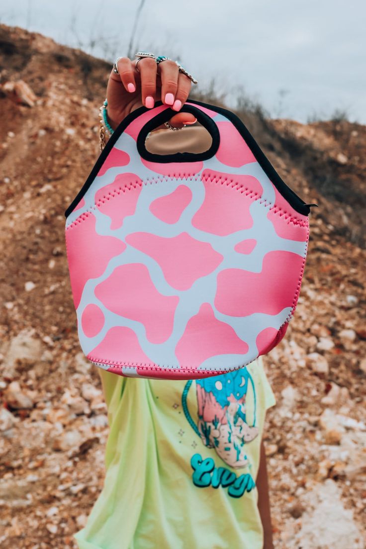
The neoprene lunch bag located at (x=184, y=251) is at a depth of 70.8 centimeters.
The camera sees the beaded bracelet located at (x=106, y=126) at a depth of 80.3 centimeters.
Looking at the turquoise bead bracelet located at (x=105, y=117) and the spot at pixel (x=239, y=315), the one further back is the turquoise bead bracelet located at (x=105, y=117).
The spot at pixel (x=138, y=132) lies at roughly 71.7 centimeters from the camera.
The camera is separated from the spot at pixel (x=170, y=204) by 71.7 centimeters.
